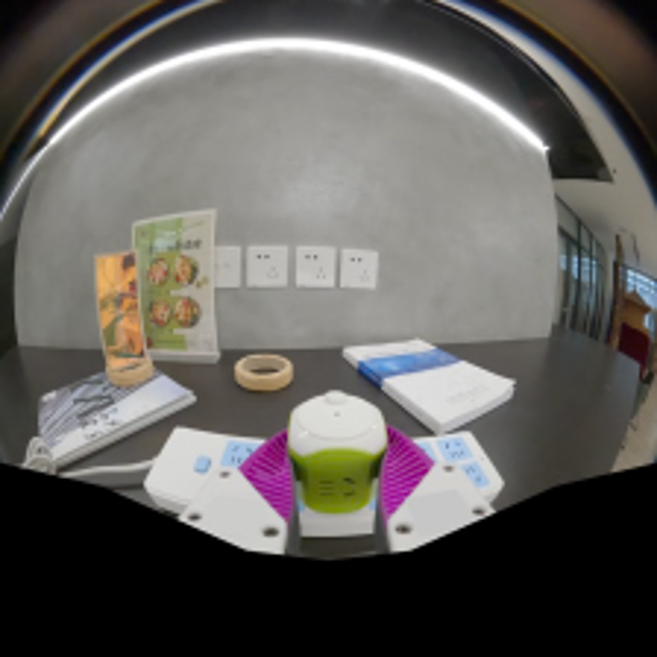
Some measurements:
Q1. Give the depth of the spot at pixel (297, 294) relative to the camera. I need it in cm. A rough figure will do.
A1. 62

Q2. Range to the spot at pixel (385, 139), in cm? A rough figure will do.
A2. 55

Q3. Need depth of the spot at pixel (148, 253) from the camera. I need it in cm. A rough figure will do.
A3. 48

Q4. Which one's further back, the spot at pixel (236, 373) or the spot at pixel (239, 508)?
A4. spot at pixel (236, 373)

